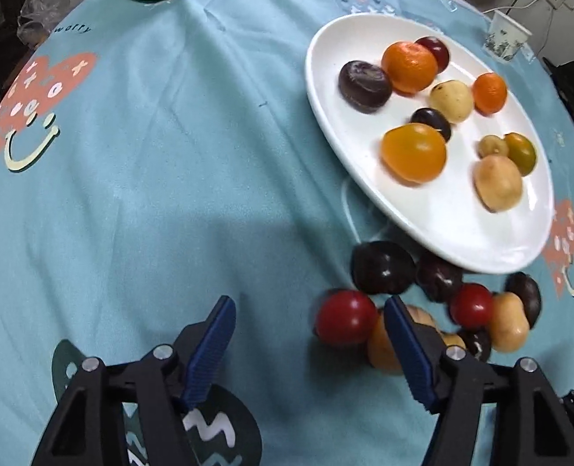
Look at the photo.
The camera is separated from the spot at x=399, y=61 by 0.162 m.
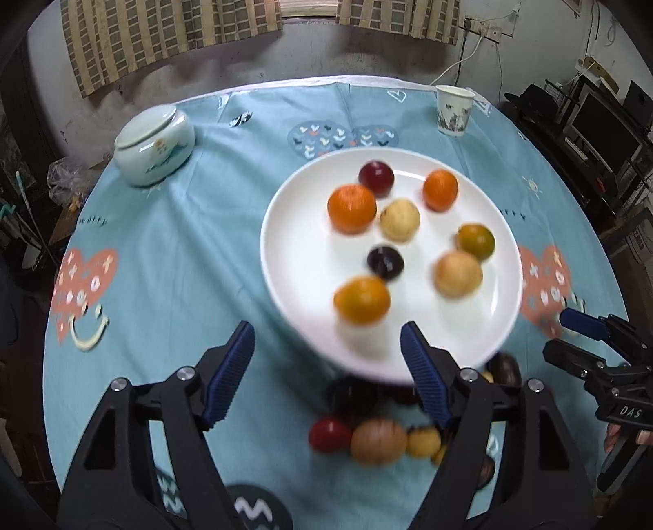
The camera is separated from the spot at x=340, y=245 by 0.236 m.
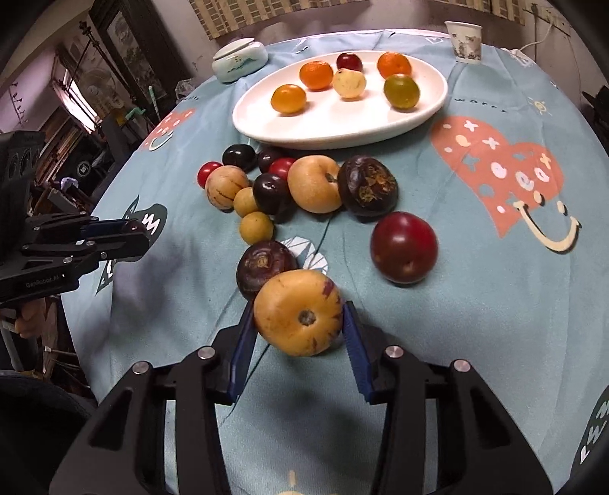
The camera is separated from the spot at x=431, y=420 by 0.087 m.
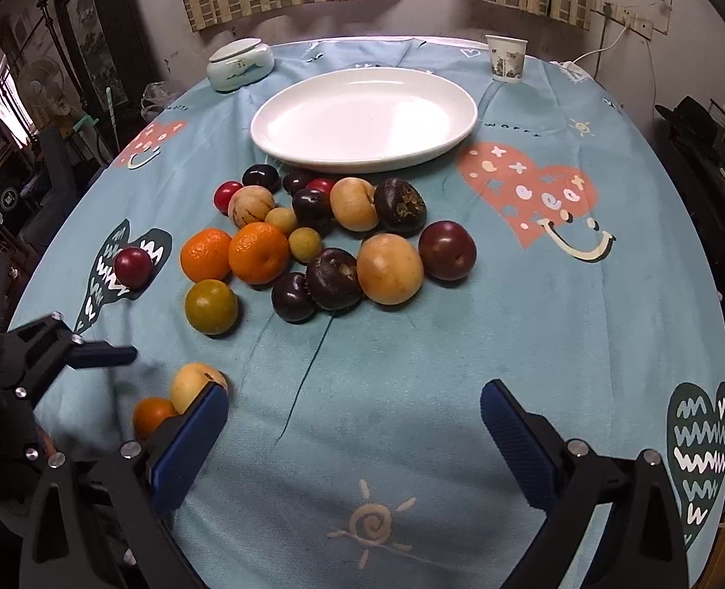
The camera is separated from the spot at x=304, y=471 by 0.153 m.
